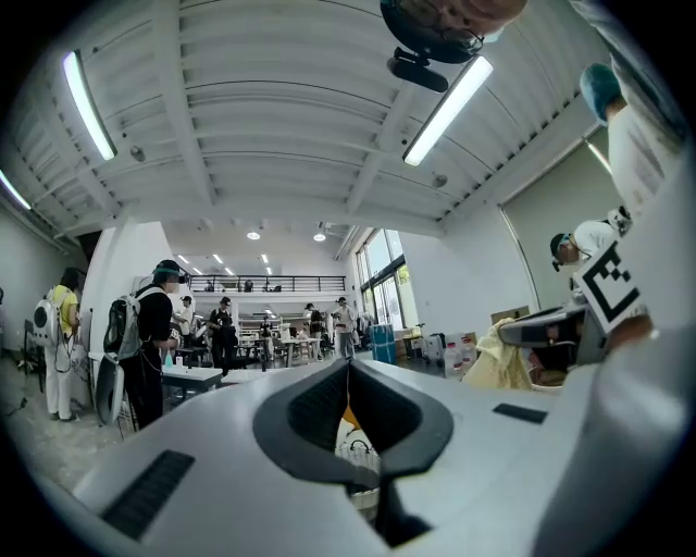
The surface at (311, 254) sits 6.51 m from the camera.
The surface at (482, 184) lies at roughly 2.02 m from the camera.
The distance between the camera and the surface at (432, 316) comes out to 3.32 m.
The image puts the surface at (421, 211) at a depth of 2.69 m.
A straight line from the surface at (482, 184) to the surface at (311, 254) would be 5.81 m long.
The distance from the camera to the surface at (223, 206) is 1.75 m.
